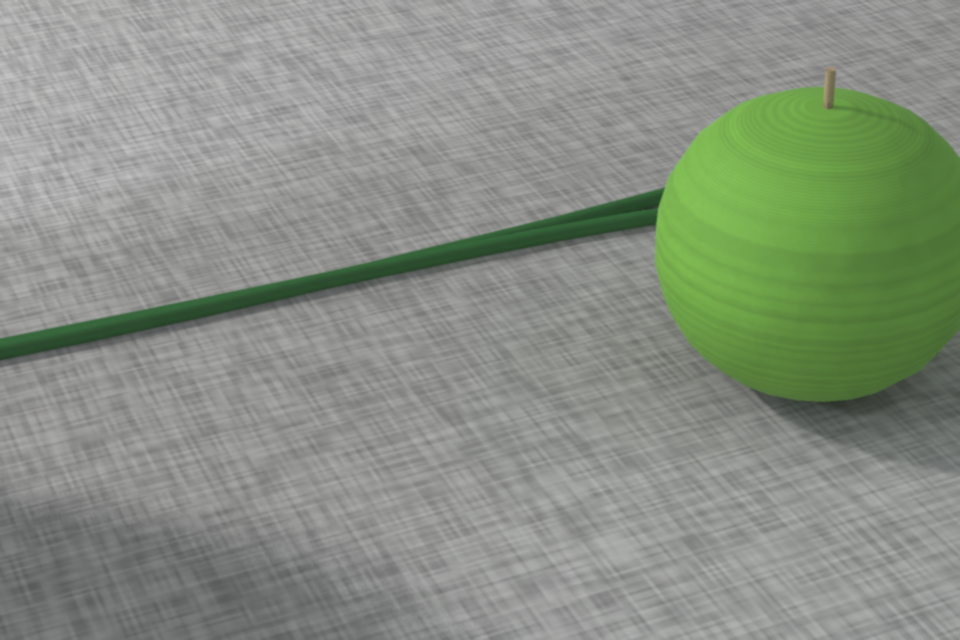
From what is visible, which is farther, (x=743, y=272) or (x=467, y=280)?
(x=467, y=280)

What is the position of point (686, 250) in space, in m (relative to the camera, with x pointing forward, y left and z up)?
(0.503, -0.051, 0.017)

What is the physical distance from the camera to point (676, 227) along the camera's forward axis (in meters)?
0.507

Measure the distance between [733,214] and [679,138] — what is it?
177 mm

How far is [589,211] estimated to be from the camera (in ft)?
2.010

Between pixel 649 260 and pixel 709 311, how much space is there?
9.6 cm

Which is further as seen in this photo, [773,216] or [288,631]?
[773,216]

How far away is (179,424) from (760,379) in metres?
0.148

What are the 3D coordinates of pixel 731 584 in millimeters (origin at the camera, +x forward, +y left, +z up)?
(465, -57, -60)

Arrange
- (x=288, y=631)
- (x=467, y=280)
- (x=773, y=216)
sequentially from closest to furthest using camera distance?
(x=288, y=631), (x=773, y=216), (x=467, y=280)

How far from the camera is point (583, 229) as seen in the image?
0.605 meters

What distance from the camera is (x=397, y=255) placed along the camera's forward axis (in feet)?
1.938

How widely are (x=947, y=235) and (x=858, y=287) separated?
0.088 ft

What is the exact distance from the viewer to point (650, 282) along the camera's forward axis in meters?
0.585

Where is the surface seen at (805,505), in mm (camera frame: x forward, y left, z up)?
(491, -78, -45)

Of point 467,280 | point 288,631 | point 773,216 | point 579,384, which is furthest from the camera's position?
point 467,280

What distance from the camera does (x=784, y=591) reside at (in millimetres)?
463

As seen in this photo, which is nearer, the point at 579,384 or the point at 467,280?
the point at 579,384

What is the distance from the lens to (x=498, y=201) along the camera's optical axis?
24.78 inches

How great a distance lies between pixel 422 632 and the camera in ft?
1.484

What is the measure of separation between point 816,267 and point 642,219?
13.2cm

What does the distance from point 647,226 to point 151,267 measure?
0.148 m

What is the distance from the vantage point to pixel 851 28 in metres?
0.742
